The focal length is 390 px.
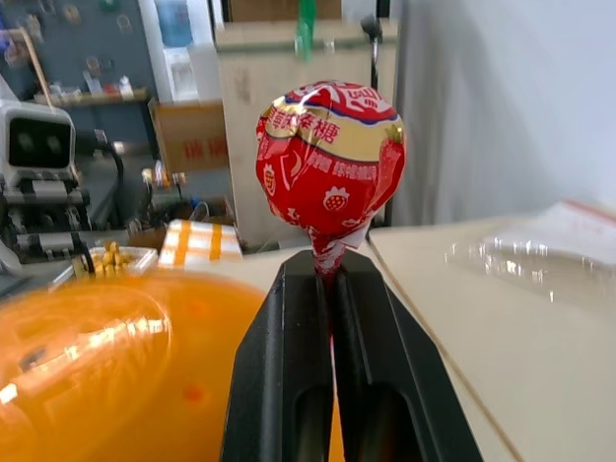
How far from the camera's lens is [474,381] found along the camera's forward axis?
35.1 cm

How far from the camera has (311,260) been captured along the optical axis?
0.085 meters

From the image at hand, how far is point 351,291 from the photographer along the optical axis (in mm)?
75

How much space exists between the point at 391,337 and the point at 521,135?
884mm

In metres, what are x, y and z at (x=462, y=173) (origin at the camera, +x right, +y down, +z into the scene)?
(0.407, -0.150, 1.022)

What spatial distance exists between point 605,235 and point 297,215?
0.609 meters

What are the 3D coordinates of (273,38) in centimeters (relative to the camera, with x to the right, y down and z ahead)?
(-7.2, -40.5, 81.1)

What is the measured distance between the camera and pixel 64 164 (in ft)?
0.823

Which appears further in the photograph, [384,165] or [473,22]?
[473,22]

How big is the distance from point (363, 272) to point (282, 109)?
37 millimetres

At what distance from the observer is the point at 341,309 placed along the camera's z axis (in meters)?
0.074

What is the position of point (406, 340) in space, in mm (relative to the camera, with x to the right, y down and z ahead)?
(17, 18, 66)

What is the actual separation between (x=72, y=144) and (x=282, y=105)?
0.235 metres

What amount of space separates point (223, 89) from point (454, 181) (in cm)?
65.2

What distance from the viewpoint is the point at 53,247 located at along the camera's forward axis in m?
0.252

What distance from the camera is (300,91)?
80 millimetres

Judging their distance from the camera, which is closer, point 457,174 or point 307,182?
point 307,182

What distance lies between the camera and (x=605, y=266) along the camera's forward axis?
0.482 metres

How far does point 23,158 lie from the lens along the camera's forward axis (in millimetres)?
237

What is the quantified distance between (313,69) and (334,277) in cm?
84.7
